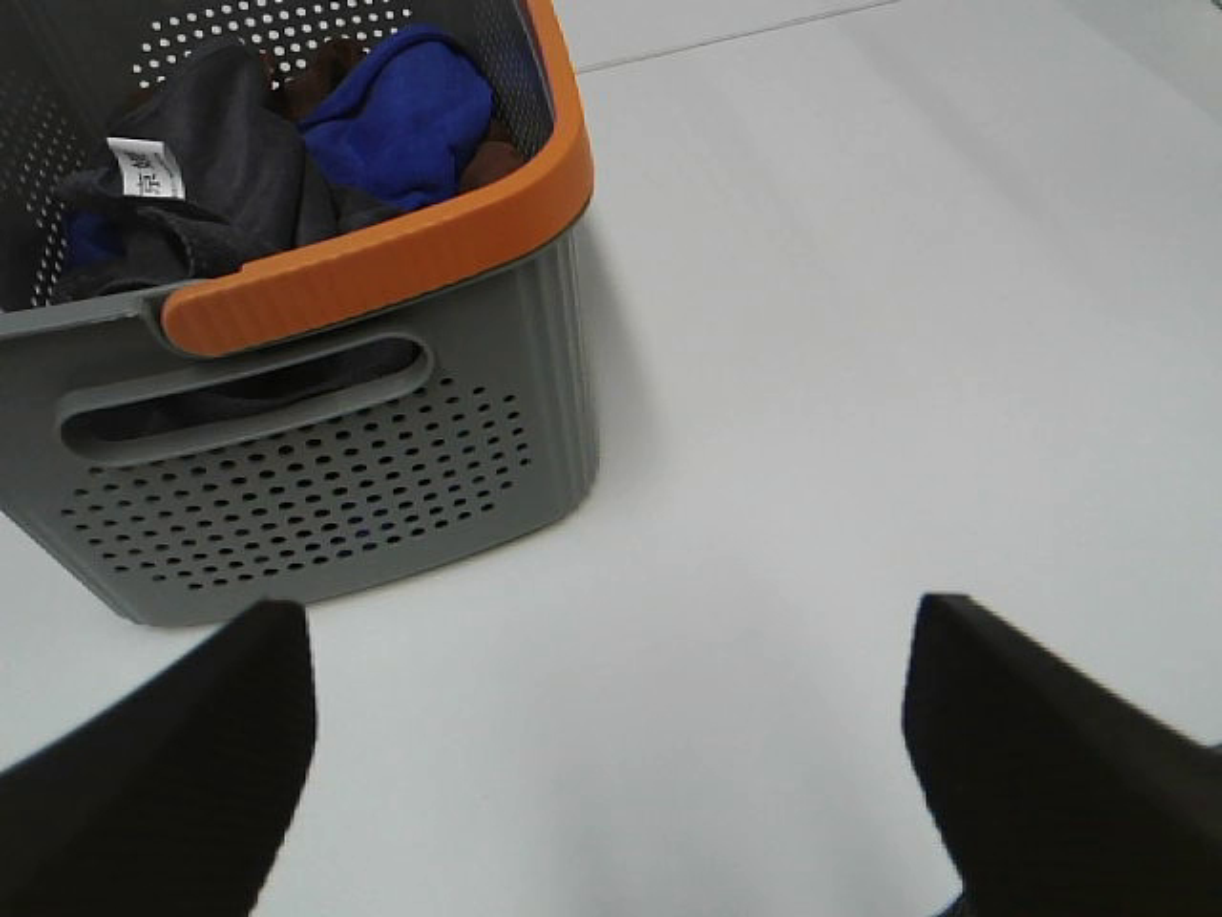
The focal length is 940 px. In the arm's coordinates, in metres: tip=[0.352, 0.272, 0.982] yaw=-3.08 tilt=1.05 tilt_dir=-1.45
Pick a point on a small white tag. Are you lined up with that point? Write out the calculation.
Small white tag: pixel (146, 172)
Going straight down, the gripper lands: below the image
Offset right in the image ≈ -0.216 m
Offset up in the image ≈ 0.303 m
Image right, in the arm's axes = (cos(yaw), sin(yaw)) = (cos(-3.08), sin(-3.08)) = (-0.998, -0.062)
Image up, in the arm's axes = (-sin(yaw), cos(yaw)) = (0.062, -0.998)
Move = offset right * image right + offset up * image up = -0.216 * (-0.998, -0.062) + 0.303 * (0.062, -0.998) = (0.234, -0.289) m
Goal = tip + move = (0.352, 0.272) + (0.234, -0.289) = (0.586, -0.017) m
Distance to move = sqrt(0.234^2 + (-0.289)^2) = 0.372 m
Lined up (within 0.02 m)? 0.372 >= 0.02, so no
